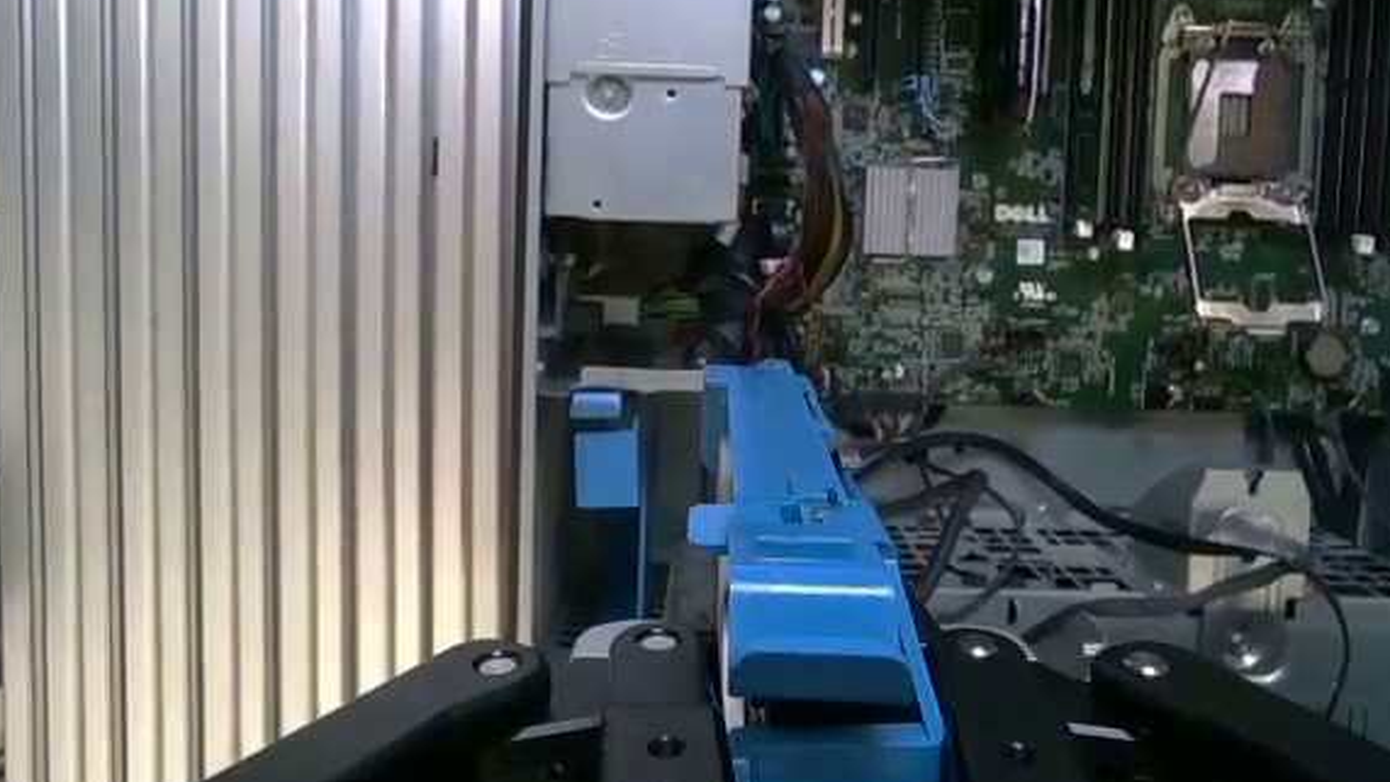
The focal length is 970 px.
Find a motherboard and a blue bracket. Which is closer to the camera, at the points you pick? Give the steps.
Motherboard: pixel (1103, 40), depth ~ 46.2 cm
Blue bracket: pixel (821, 632), depth ~ 10.2 cm
Compare the depths: 10.2 < 46.2
Closer to the camera: blue bracket
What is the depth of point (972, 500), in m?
0.47
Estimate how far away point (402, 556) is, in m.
0.50
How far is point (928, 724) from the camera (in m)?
0.10
